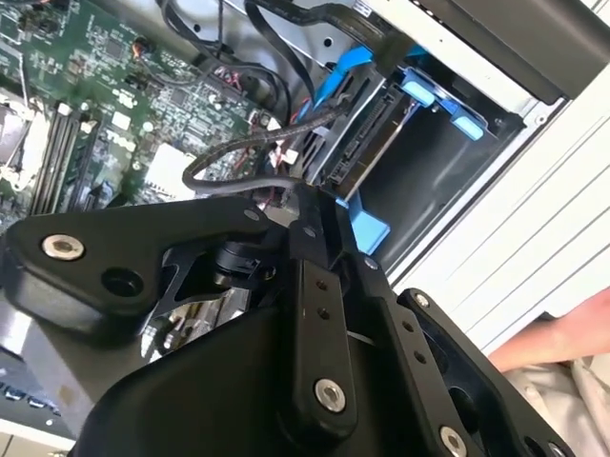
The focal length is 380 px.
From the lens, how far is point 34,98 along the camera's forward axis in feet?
1.05

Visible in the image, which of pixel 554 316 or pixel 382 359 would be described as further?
pixel 554 316

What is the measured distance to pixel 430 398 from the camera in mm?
77

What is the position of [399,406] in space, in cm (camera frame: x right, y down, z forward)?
(2.0, 3.7, 7.8)

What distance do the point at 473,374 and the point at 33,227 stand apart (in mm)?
109

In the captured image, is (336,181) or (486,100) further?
(336,181)

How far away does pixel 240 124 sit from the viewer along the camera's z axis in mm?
328

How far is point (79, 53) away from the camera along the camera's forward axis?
0.30m

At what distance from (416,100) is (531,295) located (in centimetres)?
35.9

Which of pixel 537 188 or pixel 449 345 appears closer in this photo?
pixel 449 345

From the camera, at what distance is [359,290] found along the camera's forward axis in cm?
11.5

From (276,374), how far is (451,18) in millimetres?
153

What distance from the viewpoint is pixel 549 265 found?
416mm

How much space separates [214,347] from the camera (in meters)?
0.07

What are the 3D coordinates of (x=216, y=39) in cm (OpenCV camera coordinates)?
(-7.0, -15.2, 30.3)

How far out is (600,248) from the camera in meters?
0.41

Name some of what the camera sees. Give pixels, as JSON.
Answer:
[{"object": "black disk wire", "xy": [244, 144]}]

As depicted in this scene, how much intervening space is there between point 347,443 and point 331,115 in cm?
18.0
